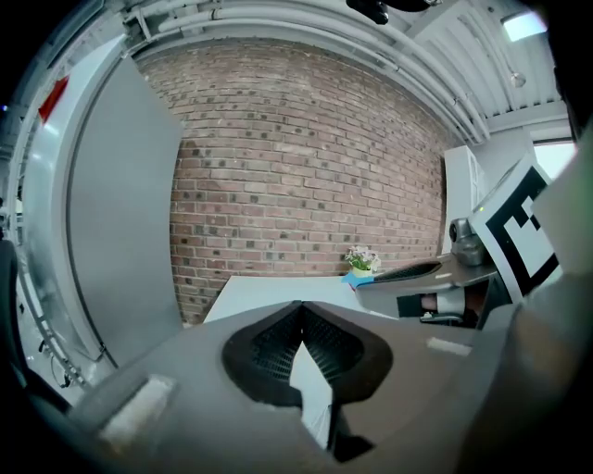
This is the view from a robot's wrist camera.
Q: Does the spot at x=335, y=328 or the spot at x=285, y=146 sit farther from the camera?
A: the spot at x=285, y=146
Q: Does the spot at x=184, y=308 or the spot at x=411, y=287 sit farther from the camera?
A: the spot at x=184, y=308
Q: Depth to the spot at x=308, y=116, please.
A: ~661 mm
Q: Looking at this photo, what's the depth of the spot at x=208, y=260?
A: ~649 mm
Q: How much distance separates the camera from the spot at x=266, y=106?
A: ~605 mm
